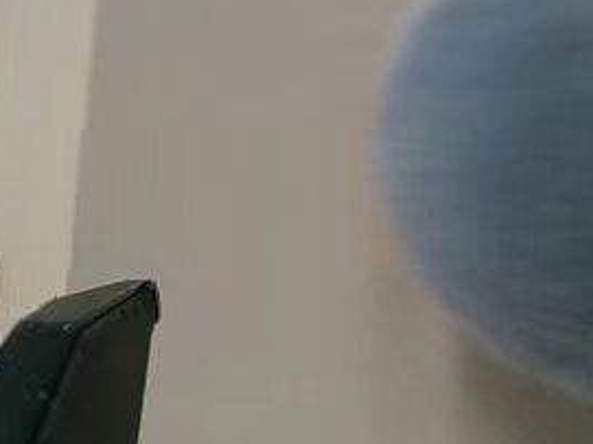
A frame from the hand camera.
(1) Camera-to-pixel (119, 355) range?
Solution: 3.4 inches.
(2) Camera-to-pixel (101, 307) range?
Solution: 3.4 inches.
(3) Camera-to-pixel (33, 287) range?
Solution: 19.5 inches.
